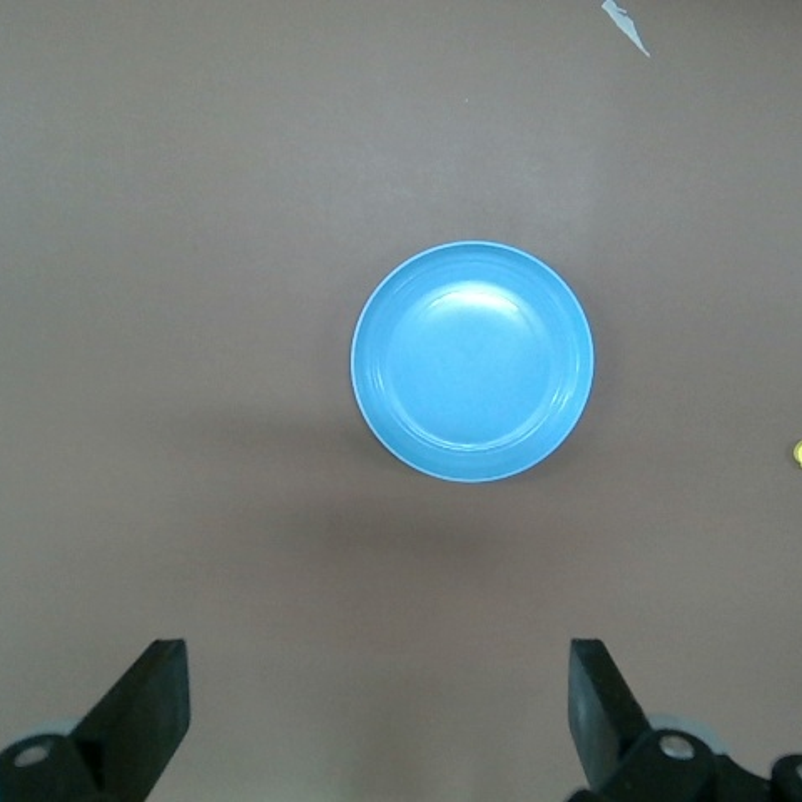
Query: depth of the blue plate at x=473, y=346
Give it in cm. Answer in JSON.
Result: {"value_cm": 54.1}
Query: The gripper must shift which way to line up with the blue plate at x=473, y=346, left or right? Answer in JSON.
Result: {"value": "right"}
